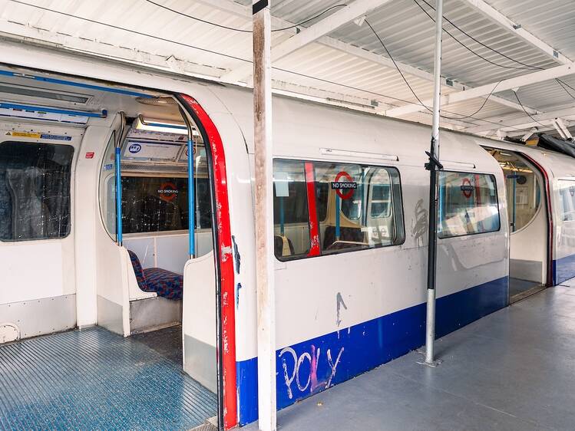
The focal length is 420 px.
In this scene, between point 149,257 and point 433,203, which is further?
point 149,257

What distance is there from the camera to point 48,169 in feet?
14.3

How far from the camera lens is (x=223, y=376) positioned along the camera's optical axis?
106 inches

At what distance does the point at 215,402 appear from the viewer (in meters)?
3.04

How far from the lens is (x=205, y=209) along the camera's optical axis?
11.7ft

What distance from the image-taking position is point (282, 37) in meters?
5.35

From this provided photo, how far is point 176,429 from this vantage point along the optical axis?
271 centimetres

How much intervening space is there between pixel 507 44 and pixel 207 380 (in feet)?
18.5

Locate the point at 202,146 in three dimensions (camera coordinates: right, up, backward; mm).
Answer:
(-750, 605, -3719)

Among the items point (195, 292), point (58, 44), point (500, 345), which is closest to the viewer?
point (195, 292)

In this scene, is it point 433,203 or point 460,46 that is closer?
point 433,203

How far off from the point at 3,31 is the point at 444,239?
5.57 meters

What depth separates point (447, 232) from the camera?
4.55 metres

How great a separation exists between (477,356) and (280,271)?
244cm

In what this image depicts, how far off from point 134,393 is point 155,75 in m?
2.29

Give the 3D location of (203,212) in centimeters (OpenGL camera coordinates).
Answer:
(-72, 3, -359)

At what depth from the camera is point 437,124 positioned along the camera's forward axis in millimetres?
3776

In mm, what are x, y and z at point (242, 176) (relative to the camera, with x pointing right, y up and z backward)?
(-290, 253, -2754)

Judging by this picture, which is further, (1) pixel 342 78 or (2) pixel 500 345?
(1) pixel 342 78

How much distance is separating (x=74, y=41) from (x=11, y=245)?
281cm

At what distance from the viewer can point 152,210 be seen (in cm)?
536

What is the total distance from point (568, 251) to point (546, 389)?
5.07 m

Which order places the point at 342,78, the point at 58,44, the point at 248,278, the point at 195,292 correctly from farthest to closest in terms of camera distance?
1. the point at 342,78
2. the point at 58,44
3. the point at 195,292
4. the point at 248,278
